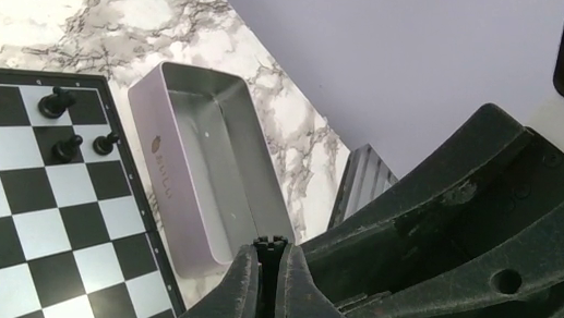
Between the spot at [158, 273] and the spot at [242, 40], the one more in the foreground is the spot at [158, 273].
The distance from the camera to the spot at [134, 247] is 0.370 m.
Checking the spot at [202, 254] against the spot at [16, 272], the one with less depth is the spot at [16, 272].
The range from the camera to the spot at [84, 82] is 0.399 m.
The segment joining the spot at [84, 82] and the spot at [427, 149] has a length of 0.526 m.
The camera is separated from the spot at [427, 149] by 0.746 m.
